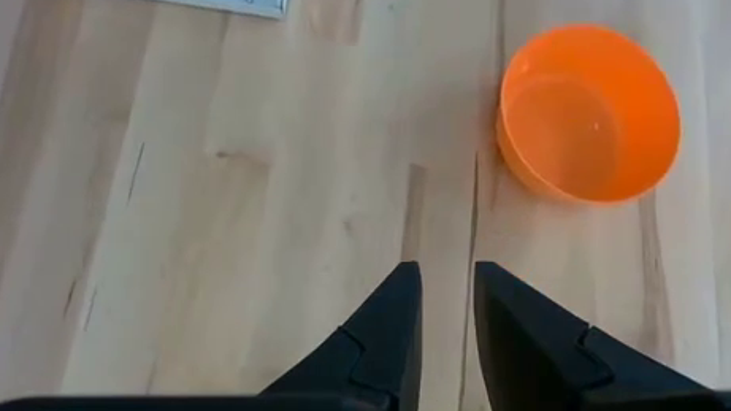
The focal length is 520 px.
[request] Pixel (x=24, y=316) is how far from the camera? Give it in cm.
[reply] Around 29.9 cm.
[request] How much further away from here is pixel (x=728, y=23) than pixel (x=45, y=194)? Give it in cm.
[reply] Just about 7.0 cm.
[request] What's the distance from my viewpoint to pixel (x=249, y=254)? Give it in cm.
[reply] Depth: 31.7 cm.
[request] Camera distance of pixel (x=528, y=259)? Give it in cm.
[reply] It's roughly 32.9 cm from the lens.
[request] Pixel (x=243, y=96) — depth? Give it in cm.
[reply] It's 34.0 cm away.
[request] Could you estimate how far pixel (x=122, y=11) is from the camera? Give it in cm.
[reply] Maybe 34.7 cm.
